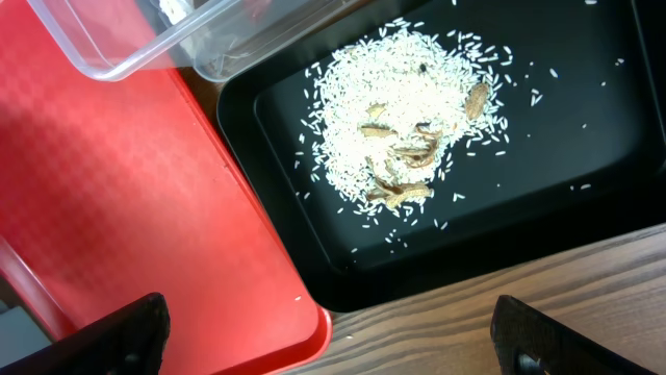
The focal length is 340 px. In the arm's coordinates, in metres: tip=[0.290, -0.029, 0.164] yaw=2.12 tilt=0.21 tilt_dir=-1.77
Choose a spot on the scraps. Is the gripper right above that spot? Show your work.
Scraps: pixel (378, 131)
Going straight down, the gripper lands at: (366, 171)
Error right in the image ≈ 0.008 m
Error up in the image ≈ 0.030 m
Image right, in the arm's axes = (cos(yaw), sin(yaw)) = (cos(2.12), sin(2.12)) = (-0.522, 0.853)
Image up, in the arm's axes = (-sin(yaw), cos(yaw)) = (-0.853, -0.522)
Move = error right * image right + error up * image up = 0.008 * (-0.522, 0.853) + 0.030 * (-0.853, -0.522) = (-0.030, -0.009) m
Target = tip + move = (0.290, -0.029) + (-0.030, -0.009) = (0.260, -0.038) m
Length of the move = sqrt((-0.030)^2 + (-0.009)^2) = 0.031 m
Lined up (within 0.02 m)? 0.031 >= 0.02, so no
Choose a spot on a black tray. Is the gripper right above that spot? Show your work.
Black tray: pixel (583, 178)
Going straight down, the gripper lands at: (366, 171)
Error right in the image ≈ 0.150 m
Error up in the image ≈ 0.002 m
Image right, in the arm's axes = (cos(yaw), sin(yaw)) = (cos(2.12), sin(2.12)) = (-0.522, 0.853)
Image up, in the arm's axes = (-sin(yaw), cos(yaw)) = (-0.853, -0.522)
Move = error right * image right + error up * image up = 0.150 * (-0.522, 0.853) + 0.002 * (-0.853, -0.522) = (-0.080, 0.127) m
Target = tip + move = (0.290, -0.029) + (-0.080, 0.127) = (0.210, 0.098) m
Length of the move = sqrt((-0.080)^2 + 0.127^2) = 0.150 m
Lined up (within 0.02 m)? 0.150 >= 0.02, so no
